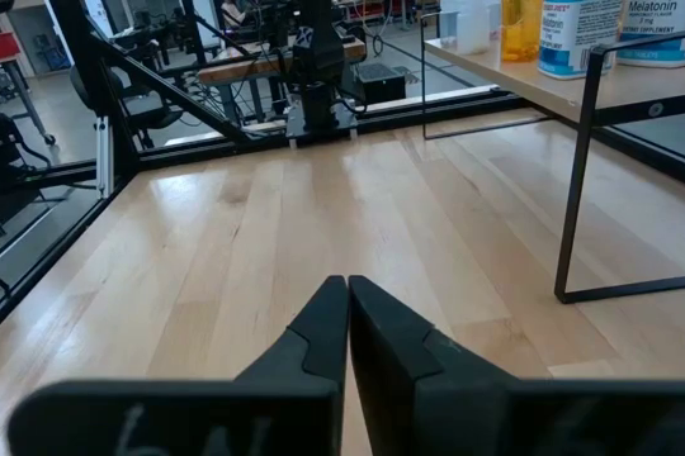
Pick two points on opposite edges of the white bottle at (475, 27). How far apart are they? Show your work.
Real span ~ 3.3 cm
Edges: (457, 27), (489, 27)
Apparent span = 489 - 457 = 32 px
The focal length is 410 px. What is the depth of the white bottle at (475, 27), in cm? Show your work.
Distance = focal length * real span / apparent span = 410 * 3.3 / 32 = 42.3 cm
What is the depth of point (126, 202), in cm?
64.3
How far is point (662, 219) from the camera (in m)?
0.373
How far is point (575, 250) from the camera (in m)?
0.358
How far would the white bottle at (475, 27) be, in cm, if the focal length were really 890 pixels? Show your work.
Distance = focal length * real span / apparent span = 890 * 3.3 / 32 = 91.8 cm
